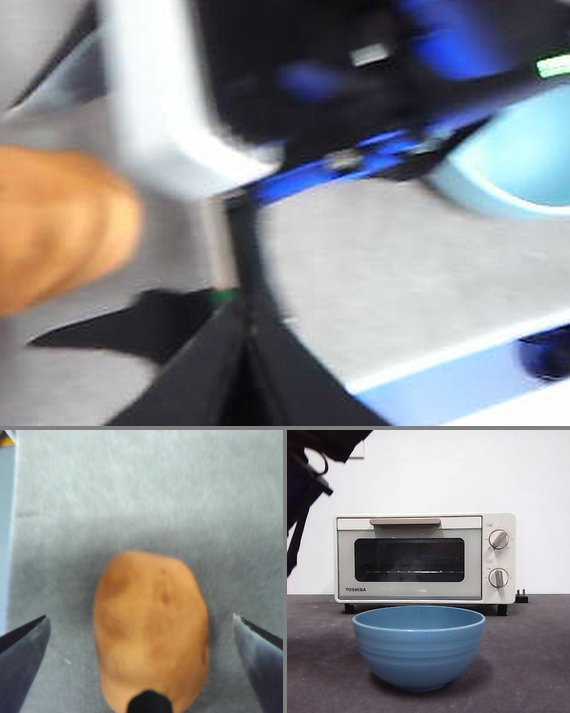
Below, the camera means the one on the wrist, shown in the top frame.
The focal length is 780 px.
1. Does the bowl located at (552, 150) lie left or right of the jaws?
Right.
2. Please estimate how far the bowl located at (552, 150) lies ahead of the gripper tips along its pointing axis. Answer in meters.
0.293 metres.
